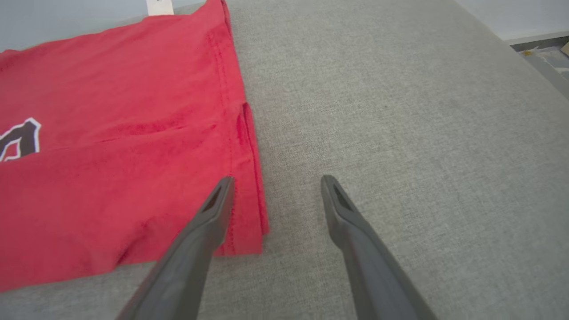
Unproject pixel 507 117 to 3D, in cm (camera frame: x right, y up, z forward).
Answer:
(16.3, 4.3, 15.2)

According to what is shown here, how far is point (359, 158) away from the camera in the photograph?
13.4 centimetres

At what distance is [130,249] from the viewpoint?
11.3cm

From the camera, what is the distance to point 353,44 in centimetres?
18.8

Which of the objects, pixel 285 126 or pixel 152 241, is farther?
pixel 285 126

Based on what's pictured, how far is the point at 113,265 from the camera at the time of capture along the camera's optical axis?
10.7 cm

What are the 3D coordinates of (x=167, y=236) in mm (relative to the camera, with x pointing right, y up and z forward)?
(-64, -33, 117)

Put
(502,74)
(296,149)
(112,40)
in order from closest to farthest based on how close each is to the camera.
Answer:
1. (296,149)
2. (502,74)
3. (112,40)

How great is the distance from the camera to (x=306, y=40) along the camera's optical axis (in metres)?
0.190

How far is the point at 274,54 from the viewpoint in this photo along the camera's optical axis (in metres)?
0.179

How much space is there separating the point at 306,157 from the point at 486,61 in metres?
0.194

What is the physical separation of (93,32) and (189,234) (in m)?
0.315

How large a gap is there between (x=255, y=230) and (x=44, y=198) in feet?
0.435

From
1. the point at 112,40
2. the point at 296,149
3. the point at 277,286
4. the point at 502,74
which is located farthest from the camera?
the point at 112,40

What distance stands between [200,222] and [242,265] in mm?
40

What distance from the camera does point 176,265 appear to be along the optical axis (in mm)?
65

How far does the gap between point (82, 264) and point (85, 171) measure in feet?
0.193

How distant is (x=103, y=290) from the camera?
0.103m

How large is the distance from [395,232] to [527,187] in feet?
0.306

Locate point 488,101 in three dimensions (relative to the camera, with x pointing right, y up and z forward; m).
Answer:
(0.154, 0.057, 0.159)

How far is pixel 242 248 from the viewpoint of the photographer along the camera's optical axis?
110 millimetres

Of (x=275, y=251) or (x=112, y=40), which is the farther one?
(x=112, y=40)

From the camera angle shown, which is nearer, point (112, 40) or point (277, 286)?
point (277, 286)
